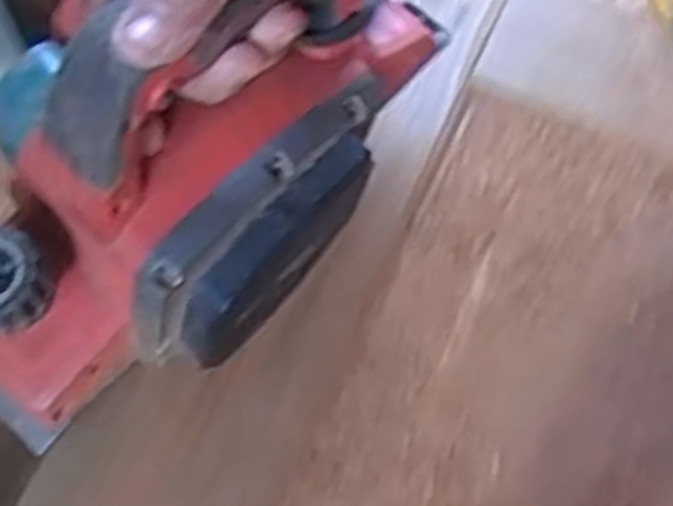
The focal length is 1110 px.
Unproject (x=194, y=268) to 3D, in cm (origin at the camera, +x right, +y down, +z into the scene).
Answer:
(-5.9, 0.6, 45.9)

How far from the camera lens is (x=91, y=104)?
396 mm

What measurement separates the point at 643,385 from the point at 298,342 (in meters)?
0.169

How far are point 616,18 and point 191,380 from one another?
1.030ft

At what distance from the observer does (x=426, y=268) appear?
1.878 feet

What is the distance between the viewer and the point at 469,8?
0.627m

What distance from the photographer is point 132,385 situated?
0.520 m

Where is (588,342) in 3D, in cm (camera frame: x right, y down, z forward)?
(12.4, 4.4, 54.8)

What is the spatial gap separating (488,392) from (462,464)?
38 mm

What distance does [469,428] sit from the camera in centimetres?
53.0

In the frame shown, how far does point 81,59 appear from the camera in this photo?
39.6 centimetres

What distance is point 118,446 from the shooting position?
0.517 meters

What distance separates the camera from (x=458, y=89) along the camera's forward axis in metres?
0.611

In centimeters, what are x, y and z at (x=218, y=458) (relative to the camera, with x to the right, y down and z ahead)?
(-5.7, 9.8, 52.6)

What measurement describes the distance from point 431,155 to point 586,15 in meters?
0.126

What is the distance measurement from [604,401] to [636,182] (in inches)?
4.81

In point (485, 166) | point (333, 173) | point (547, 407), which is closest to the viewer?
point (333, 173)

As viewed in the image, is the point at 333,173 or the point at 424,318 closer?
the point at 333,173

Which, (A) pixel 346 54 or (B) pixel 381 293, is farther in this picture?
(B) pixel 381 293

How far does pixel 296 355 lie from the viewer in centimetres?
54.8

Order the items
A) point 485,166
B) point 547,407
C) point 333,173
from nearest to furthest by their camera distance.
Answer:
point 333,173, point 547,407, point 485,166

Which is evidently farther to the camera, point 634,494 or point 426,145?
point 426,145

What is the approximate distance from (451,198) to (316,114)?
0.455ft
